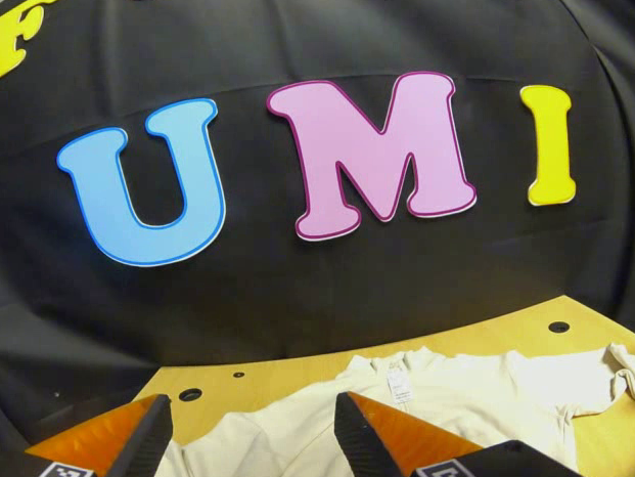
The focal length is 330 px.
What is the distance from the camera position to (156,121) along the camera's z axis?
1.626ft

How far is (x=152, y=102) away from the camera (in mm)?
490

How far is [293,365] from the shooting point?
2.321 feet

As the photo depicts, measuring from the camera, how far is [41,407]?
51.5 centimetres

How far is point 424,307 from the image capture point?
26.10 inches

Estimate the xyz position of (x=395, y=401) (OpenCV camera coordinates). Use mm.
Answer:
(148, 313, 493)

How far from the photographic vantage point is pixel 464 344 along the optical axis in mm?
645

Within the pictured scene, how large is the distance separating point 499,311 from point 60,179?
3.260 ft

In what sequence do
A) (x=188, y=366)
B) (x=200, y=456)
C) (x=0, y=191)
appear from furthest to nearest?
(x=188, y=366), (x=0, y=191), (x=200, y=456)

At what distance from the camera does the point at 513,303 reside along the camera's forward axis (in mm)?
640

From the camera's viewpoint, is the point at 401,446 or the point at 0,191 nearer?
the point at 401,446

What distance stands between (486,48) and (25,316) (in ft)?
4.045

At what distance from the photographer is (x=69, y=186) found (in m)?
0.499

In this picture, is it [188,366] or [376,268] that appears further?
[188,366]

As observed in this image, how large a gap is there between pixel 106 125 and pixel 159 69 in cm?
15.6

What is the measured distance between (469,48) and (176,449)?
3.126ft

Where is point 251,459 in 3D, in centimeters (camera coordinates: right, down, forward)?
(-7.9, 36.9, 37.4)
